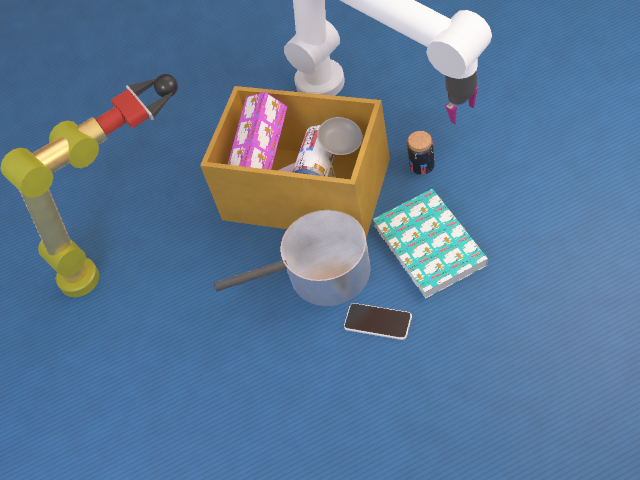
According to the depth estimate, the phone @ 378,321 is 2.15 metres from the camera.
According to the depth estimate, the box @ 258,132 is 2.23 metres from the camera.
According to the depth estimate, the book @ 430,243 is 2.23 metres from the camera.
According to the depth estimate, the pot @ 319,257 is 2.28 metres from the camera.
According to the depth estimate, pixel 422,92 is 2.55 metres from the camera.
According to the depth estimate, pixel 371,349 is 2.12 metres from the camera.
